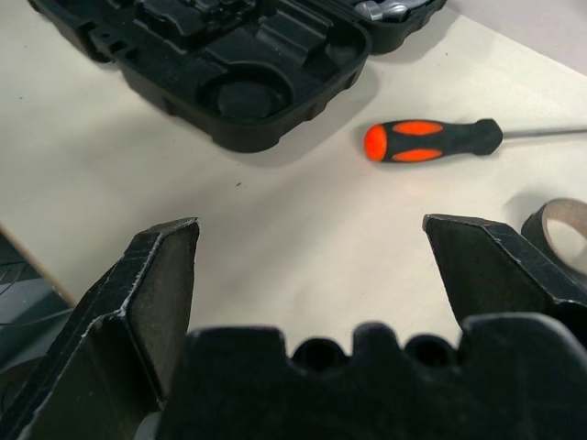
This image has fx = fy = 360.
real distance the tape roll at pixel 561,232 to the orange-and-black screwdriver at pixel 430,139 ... 0.10 meters
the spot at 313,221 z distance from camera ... 0.21 meters
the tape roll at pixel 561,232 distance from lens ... 0.23 meters
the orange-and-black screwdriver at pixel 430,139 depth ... 0.25 meters
